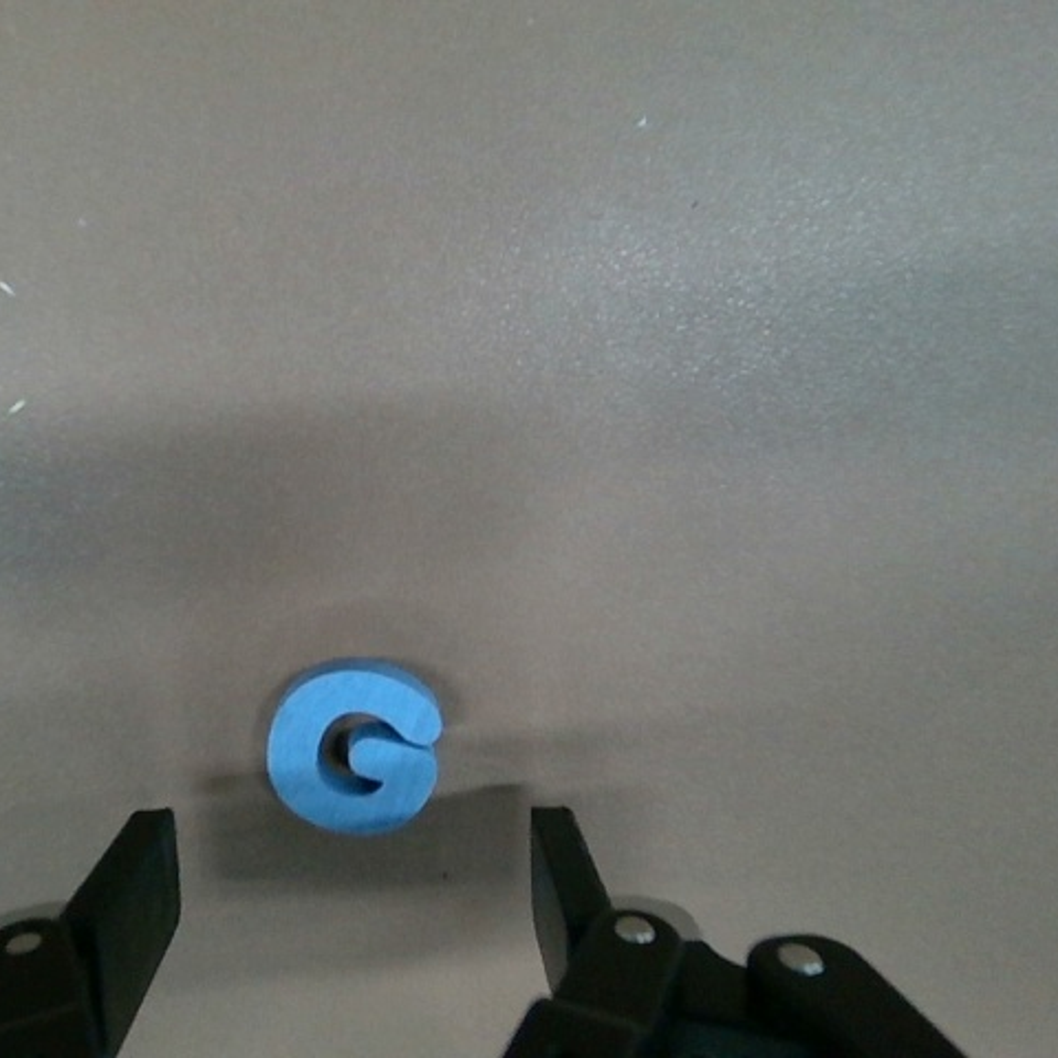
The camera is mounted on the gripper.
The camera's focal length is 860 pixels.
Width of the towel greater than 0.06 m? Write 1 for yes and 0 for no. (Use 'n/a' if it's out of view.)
n/a
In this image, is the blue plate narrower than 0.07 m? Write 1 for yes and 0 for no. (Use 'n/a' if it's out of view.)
n/a
